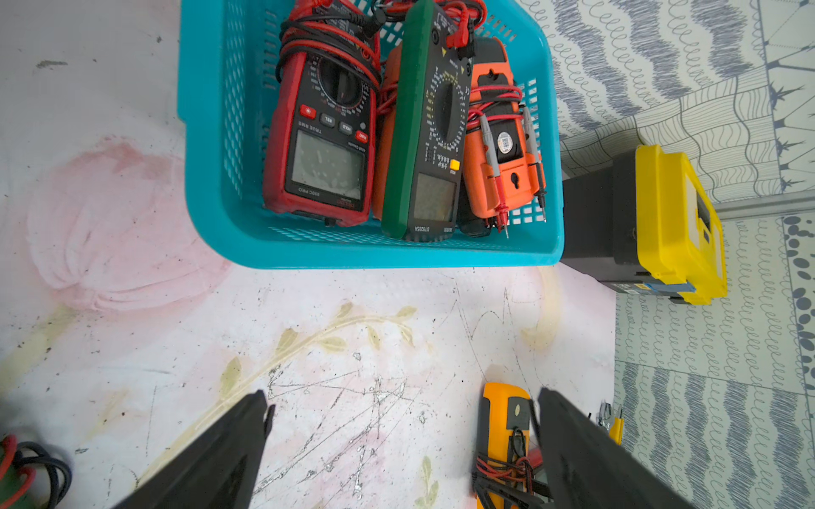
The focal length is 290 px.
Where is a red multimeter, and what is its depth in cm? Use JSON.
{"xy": [318, 172], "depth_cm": 21.5}
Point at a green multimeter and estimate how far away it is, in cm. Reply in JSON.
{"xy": [420, 205], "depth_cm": 23.3}
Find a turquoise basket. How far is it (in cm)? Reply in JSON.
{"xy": [216, 113], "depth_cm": 13.3}
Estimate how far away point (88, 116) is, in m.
0.182
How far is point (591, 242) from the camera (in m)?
0.462
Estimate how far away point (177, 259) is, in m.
0.204
